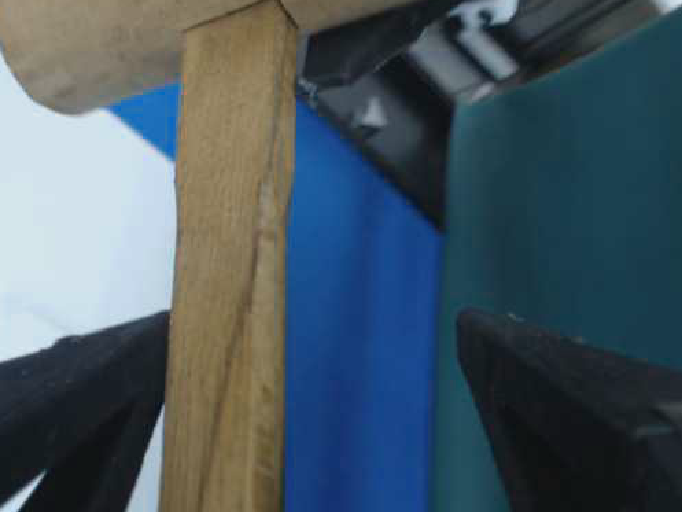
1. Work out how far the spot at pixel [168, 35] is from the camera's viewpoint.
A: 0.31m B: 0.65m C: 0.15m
C
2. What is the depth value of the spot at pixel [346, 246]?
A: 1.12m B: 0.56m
B
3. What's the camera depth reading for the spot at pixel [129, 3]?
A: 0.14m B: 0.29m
A
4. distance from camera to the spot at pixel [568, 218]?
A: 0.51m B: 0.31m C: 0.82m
A
